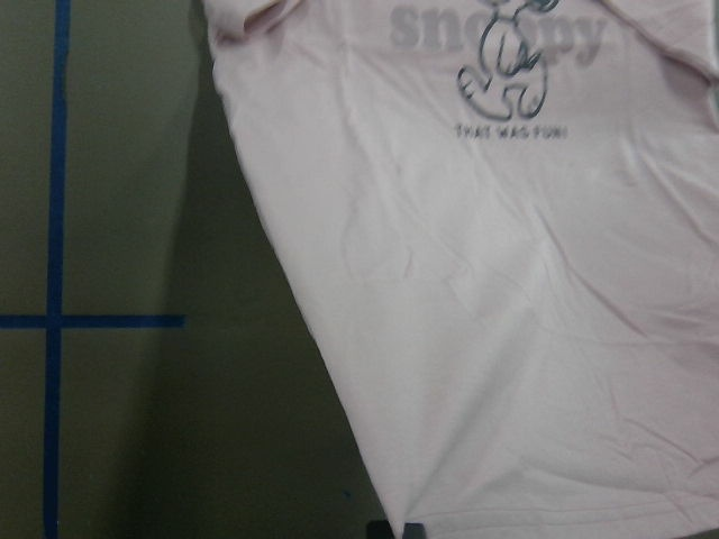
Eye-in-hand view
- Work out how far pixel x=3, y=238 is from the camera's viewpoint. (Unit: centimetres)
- 38.1 cm
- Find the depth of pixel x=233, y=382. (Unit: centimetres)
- 42.0 cm
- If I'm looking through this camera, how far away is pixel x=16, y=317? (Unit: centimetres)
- 38.1 cm
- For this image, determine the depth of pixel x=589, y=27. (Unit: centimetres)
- 42.9 cm
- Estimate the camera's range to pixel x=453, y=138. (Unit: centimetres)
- 39.7 cm
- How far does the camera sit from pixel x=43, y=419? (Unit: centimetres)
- 38.6 cm
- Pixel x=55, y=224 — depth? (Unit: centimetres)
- 38.9 cm
